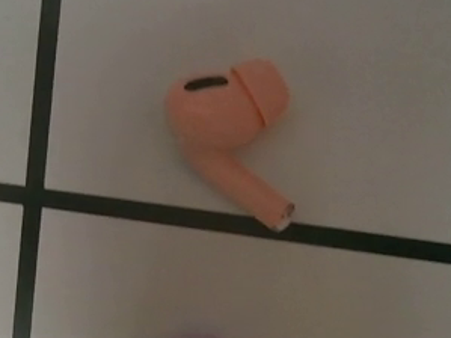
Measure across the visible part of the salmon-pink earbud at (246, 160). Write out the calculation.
Real span ≈ 2.9 cm
Endpoints: (218, 77), (270, 229)
Span in the image = √((270 − 218)² + (229 − 77)²) = 161 px
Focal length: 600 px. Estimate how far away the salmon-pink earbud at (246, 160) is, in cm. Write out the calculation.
Distance from the camera = focal length × real span / span in the image = 600 × 2.9 / 161 = 10.8 cm
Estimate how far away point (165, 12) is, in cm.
11.2
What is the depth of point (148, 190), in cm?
11.8
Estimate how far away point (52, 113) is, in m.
0.12
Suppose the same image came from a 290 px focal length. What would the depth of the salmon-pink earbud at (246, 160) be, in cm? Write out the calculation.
Distance from the camera = focal length × real span / span in the image = 290 × 2.9 / 161 = 5.2 cm
